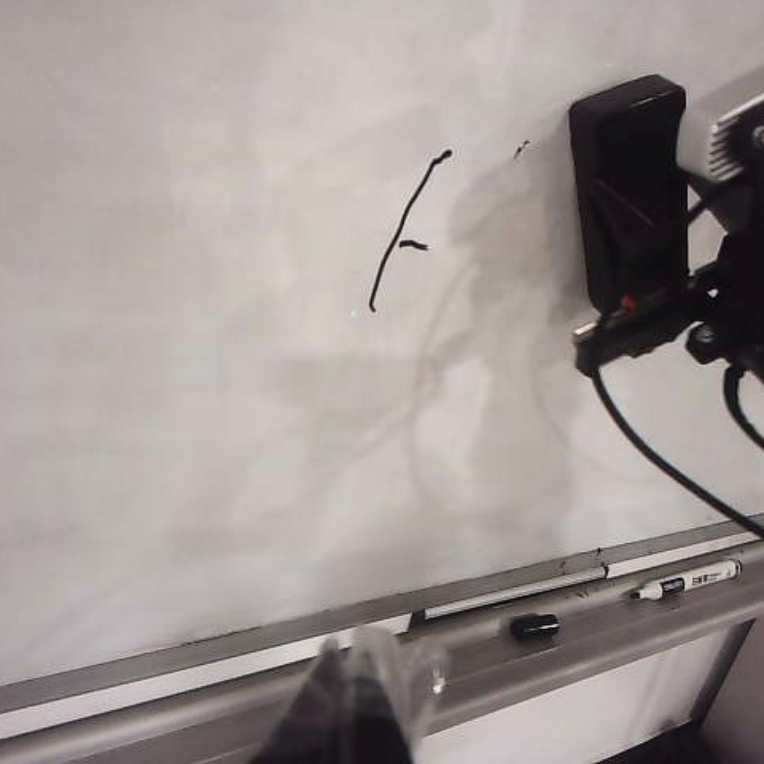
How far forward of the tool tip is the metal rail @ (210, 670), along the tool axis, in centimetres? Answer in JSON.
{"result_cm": 22.1}

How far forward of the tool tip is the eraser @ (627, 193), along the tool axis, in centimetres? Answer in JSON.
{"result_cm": 30.3}

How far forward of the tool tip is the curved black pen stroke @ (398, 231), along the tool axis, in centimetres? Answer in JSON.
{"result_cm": 27.3}

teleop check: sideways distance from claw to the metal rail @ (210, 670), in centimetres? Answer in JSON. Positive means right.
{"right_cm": -11.0}

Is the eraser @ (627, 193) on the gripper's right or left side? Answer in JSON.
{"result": "right"}

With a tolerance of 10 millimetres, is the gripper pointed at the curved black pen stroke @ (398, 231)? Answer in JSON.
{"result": false}

